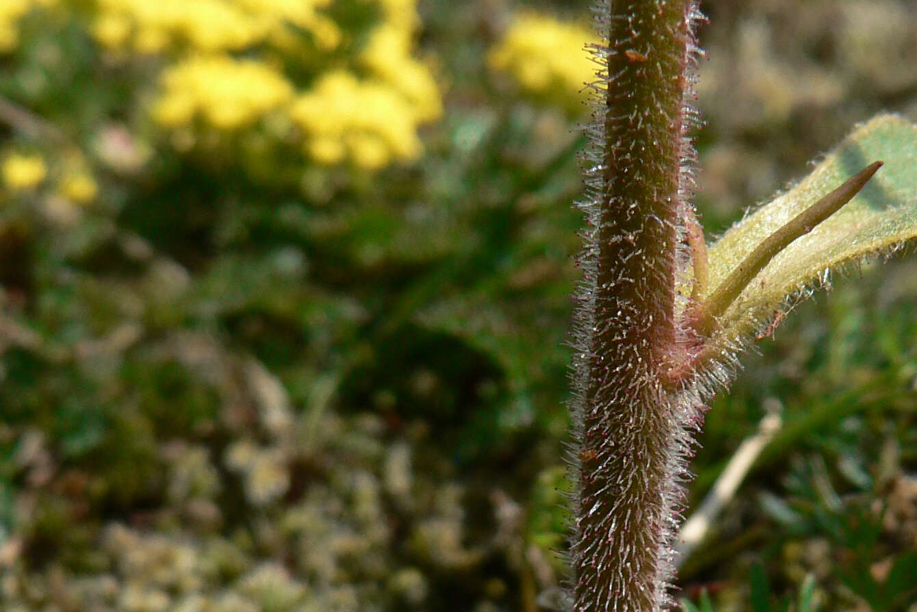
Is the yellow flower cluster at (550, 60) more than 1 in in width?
No
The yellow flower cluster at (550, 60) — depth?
7.3 in
